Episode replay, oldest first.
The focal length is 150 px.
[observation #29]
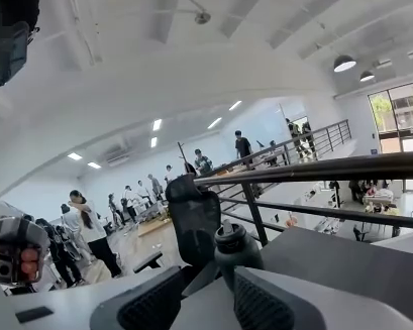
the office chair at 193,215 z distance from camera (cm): 98
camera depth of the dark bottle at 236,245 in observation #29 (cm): 36
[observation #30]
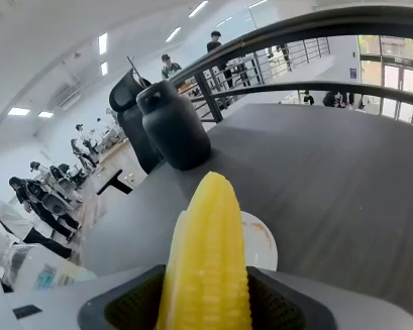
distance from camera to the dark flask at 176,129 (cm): 35
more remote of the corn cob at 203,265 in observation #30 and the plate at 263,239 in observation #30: plate
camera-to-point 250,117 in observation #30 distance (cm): 50
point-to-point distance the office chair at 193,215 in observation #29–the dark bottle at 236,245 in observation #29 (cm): 66
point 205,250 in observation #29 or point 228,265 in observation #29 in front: point 228,265 in observation #29
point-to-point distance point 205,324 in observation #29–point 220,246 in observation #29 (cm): 24
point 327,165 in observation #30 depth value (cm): 22
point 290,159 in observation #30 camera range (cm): 28
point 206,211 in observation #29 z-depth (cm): 90
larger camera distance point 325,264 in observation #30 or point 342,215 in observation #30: point 342,215 in observation #30
